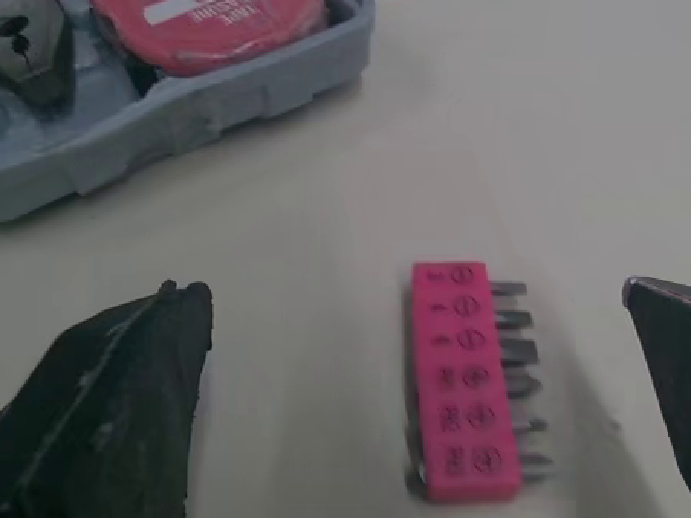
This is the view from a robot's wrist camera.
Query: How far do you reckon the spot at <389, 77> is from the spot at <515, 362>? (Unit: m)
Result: approx. 0.099 m
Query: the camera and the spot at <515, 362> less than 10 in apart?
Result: yes
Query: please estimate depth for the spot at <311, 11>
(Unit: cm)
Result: approx. 16.2 cm
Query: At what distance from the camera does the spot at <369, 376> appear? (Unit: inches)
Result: approx. 4.6 in
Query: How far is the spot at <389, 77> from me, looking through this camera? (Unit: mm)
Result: approx. 176 mm
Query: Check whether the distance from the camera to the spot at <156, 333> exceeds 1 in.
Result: yes
